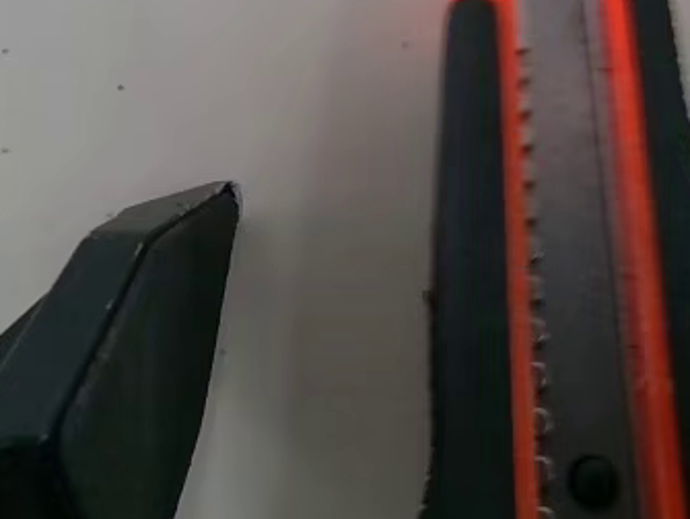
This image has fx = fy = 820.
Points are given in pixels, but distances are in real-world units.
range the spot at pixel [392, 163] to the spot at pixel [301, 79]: 1.8cm
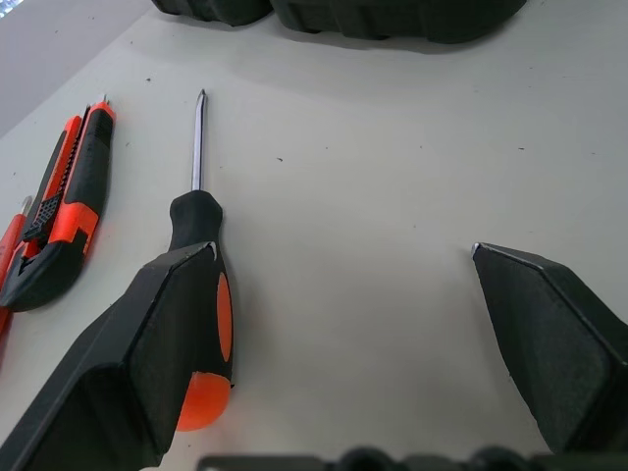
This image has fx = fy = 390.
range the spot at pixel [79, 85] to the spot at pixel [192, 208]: 19.7cm
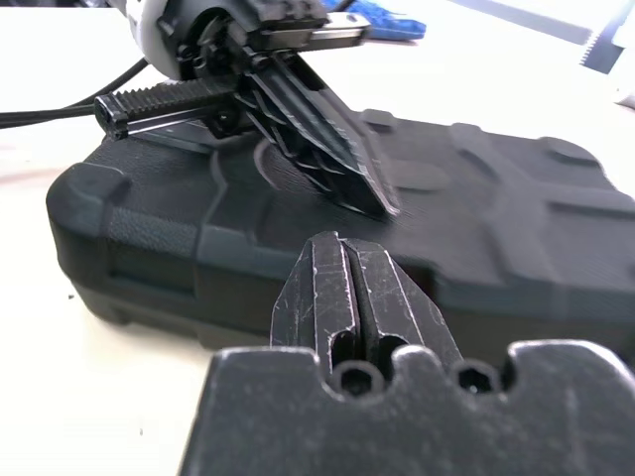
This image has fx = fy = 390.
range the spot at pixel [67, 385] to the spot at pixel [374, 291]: 13.3cm
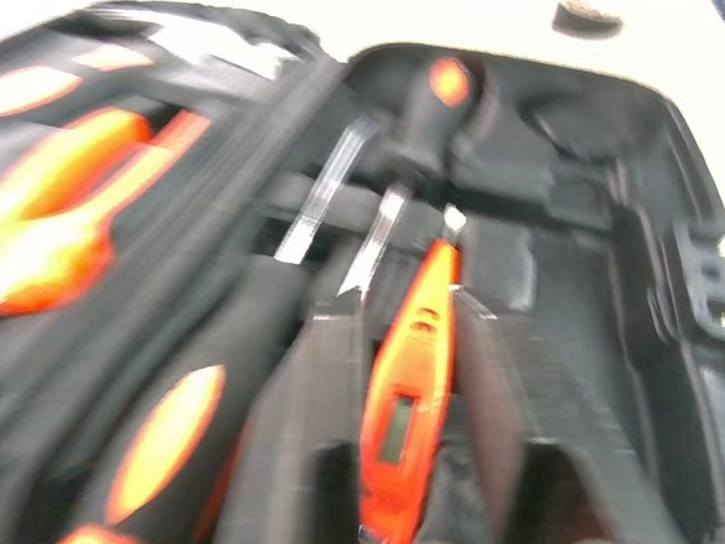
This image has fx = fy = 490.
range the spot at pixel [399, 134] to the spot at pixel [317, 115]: 3.1cm
